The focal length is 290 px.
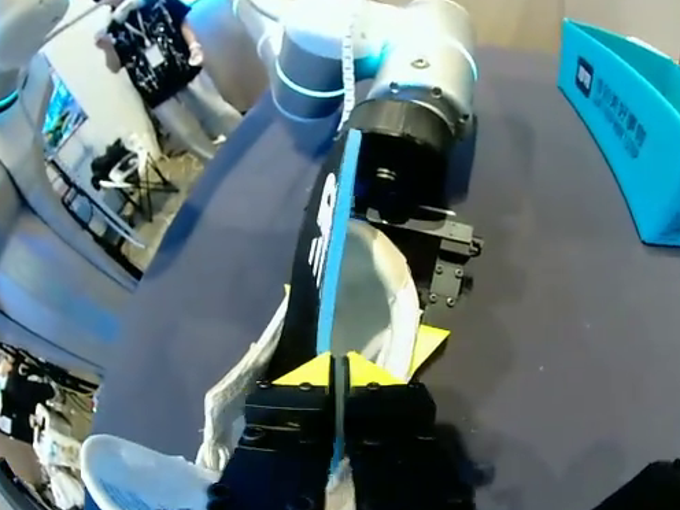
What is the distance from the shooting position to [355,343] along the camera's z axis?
156mm

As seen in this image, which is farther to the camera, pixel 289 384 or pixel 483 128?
pixel 483 128

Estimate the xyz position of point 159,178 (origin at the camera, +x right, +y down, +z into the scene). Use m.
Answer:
(-1.569, -0.652, 2.096)

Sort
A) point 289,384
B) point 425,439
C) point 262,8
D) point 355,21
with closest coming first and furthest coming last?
point 425,439, point 289,384, point 355,21, point 262,8

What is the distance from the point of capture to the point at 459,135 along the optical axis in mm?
218

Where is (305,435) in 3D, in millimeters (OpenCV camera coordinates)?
(-10, 51, 70)

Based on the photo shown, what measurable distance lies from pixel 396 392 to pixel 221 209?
36.7cm

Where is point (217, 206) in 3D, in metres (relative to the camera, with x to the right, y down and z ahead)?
(-0.177, -0.070, 0.386)

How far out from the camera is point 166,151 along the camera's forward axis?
241.8 centimetres

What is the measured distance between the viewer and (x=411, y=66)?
0.193m

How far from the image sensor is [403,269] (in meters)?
0.149

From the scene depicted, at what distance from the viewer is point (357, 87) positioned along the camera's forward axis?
0.490m

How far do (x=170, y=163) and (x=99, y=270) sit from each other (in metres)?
2.282

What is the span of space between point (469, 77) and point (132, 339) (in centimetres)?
48.3

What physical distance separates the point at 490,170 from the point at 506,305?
163 mm

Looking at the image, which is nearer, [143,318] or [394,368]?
[394,368]

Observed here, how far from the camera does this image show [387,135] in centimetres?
13.7

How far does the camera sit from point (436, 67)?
189 mm

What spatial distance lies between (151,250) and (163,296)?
1781 millimetres

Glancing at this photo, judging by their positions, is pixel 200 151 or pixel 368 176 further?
pixel 200 151

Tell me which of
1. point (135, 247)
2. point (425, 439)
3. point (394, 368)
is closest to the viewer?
point (425, 439)

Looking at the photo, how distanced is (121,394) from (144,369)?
0.195 feet

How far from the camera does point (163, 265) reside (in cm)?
35.4
